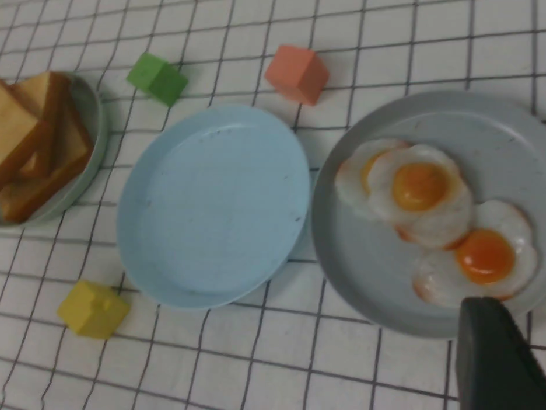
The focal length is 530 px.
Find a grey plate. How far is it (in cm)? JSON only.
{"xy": [506, 152], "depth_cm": 38.1}
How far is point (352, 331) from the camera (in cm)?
37.9
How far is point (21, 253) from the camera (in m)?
0.53
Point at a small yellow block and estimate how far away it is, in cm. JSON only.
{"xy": [94, 309], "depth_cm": 43.1}
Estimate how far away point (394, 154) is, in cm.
39.3
